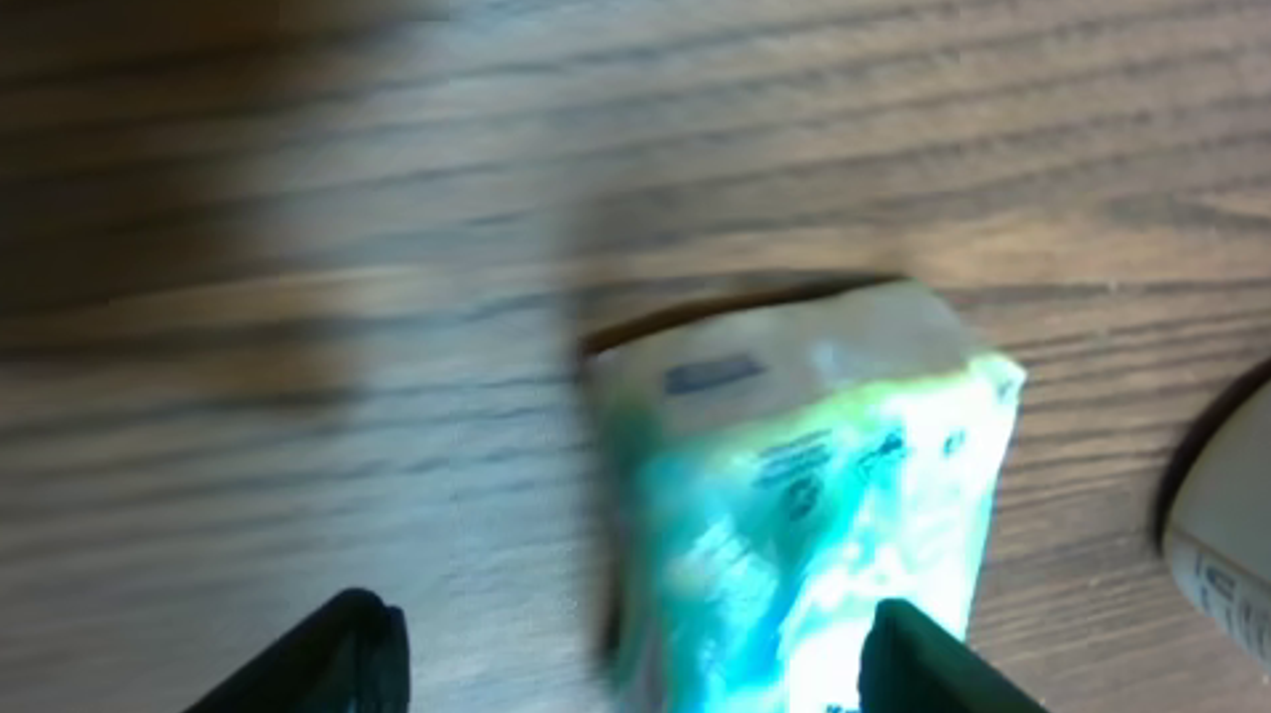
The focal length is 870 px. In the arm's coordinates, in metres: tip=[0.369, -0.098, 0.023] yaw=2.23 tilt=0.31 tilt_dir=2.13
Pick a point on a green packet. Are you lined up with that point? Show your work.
Green packet: at (807, 421)
Spot straight below the gripper: (545, 461)
Offset right in the picture ~ 0.026 m
Offset up in the picture ~ 0.016 m
Picture right, in the arm's axes = (cos(yaw), sin(yaw)) = (cos(2.23), sin(2.23)) = (-0.612, 0.790)
Picture up, in the arm's axes = (-sin(yaw), cos(yaw)) = (-0.790, -0.612)
Move = offset right * picture right + offset up * picture up = 0.026 * (-0.612, 0.790) + 0.016 * (-0.790, -0.612) = (-0.029, 0.011) m
Goal = tip + move = (0.369, -0.098) + (-0.029, 0.011) = (0.340, -0.087) m
Distance to move = sqrt((-0.029)**2 + 0.011**2) = 0.031 m
Lined up (within 0.02 m)? 0.031 >= 0.02, so no
